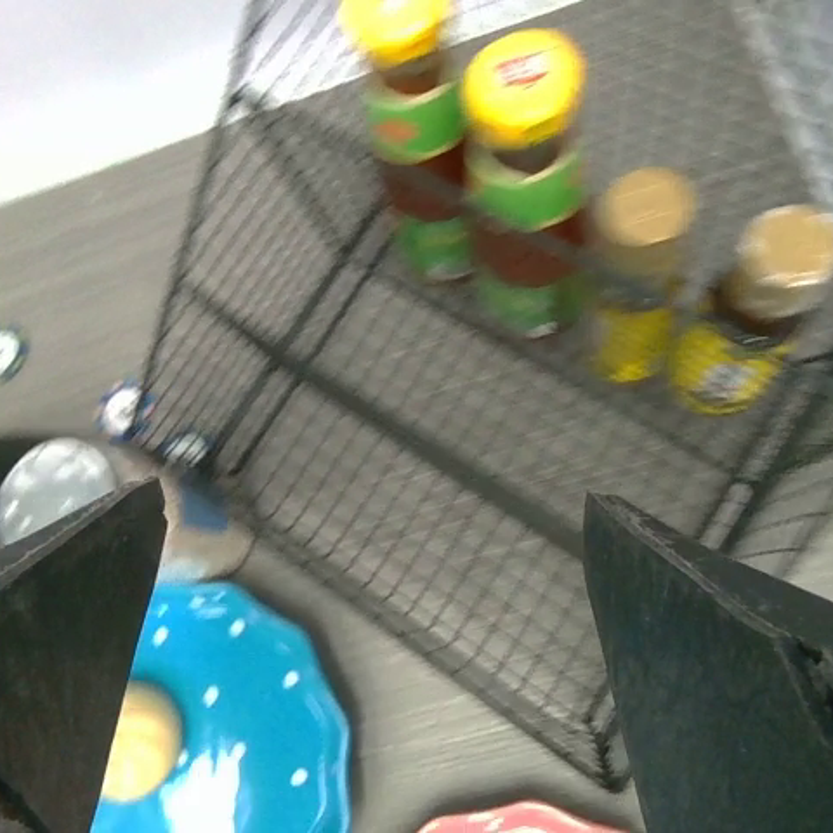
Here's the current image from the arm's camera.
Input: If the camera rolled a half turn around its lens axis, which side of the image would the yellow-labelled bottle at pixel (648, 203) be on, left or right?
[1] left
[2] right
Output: [1] left
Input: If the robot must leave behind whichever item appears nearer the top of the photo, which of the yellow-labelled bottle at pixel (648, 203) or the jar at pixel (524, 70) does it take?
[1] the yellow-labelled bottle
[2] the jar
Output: [1] the yellow-labelled bottle
